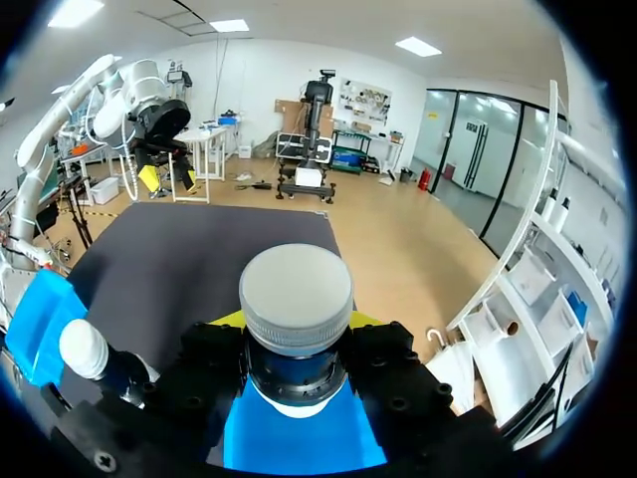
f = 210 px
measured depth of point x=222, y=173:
270 centimeters
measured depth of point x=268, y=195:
250 centimeters
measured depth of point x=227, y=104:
335 centimeters
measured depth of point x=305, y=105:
338 centimeters
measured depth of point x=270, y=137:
373 centimeters
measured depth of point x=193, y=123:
345 centimeters
